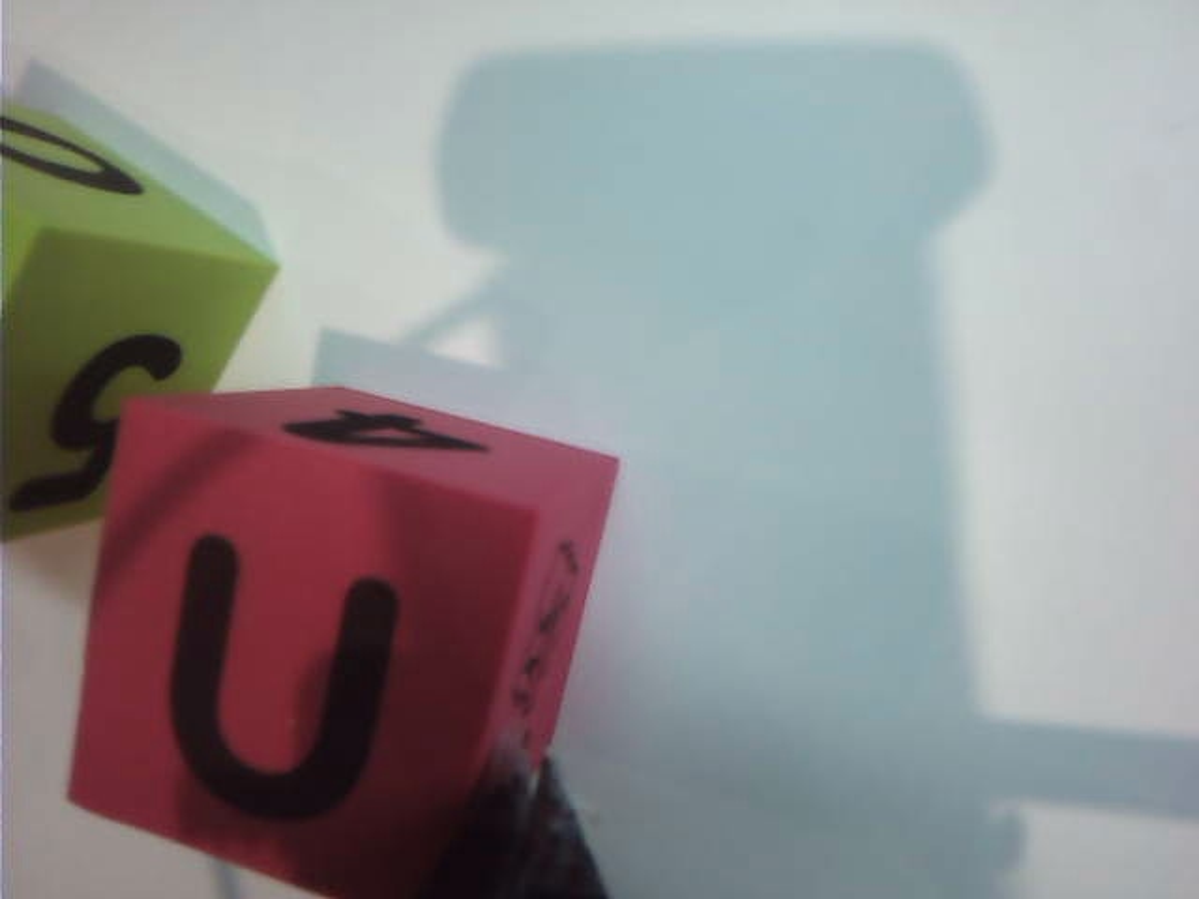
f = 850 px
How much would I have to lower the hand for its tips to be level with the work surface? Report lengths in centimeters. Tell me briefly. The drop is 4.7 centimetres.
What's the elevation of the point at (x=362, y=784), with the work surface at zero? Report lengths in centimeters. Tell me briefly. Its height is 5.1 centimetres.
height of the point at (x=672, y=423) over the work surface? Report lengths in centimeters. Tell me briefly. Its height is 0.0 centimetres.
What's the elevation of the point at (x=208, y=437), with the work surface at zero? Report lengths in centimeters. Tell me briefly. Its height is 5.1 centimetres.
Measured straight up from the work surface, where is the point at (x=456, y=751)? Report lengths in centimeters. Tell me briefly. It's 5.1 centimetres up.
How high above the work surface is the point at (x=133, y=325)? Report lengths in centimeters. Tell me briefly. It's 2.7 centimetres up.
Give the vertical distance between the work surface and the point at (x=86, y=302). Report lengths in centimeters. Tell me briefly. Its height is 3.8 centimetres.
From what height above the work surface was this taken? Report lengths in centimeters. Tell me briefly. It's 13.6 centimetres up.
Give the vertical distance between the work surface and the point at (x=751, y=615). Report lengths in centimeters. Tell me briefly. Its height is 0.0 centimetres.
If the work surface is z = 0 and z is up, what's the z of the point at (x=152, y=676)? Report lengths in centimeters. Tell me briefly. Its height is 5.1 centimetres.
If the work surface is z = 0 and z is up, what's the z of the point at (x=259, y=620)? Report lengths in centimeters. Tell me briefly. Its height is 5.1 centimetres.
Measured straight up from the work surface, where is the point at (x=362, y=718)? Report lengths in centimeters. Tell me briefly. Its height is 5.1 centimetres.
